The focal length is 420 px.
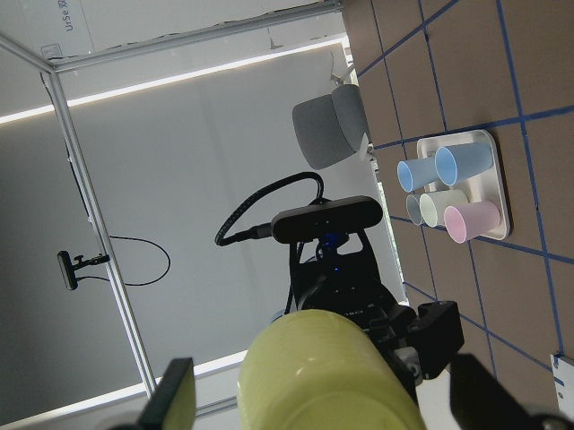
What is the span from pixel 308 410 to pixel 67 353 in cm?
262.2

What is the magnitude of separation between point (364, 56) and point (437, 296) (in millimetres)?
747

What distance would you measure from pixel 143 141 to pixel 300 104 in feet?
2.760

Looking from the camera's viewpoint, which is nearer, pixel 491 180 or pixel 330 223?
pixel 330 223

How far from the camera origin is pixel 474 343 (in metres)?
1.068

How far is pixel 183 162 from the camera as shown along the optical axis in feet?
7.227

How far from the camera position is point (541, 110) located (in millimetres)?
646

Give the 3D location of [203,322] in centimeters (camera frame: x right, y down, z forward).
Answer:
(-47.8, 59.7, 232.6)

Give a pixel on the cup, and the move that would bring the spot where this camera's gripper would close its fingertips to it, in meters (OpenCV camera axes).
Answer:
[332,375], offset (0.005, 0.004, -0.001)

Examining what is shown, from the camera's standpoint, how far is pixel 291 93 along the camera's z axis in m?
2.194

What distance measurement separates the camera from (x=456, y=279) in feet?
3.525

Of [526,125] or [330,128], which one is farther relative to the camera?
[330,128]

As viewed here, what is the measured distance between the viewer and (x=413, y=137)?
1.100 m

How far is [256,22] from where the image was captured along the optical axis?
1.348 m

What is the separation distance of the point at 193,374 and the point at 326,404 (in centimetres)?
5.0

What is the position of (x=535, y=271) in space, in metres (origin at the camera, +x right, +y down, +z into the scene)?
(0.451, 0.104, 0.760)

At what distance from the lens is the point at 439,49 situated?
0.871m

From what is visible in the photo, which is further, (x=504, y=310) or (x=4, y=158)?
(x=4, y=158)
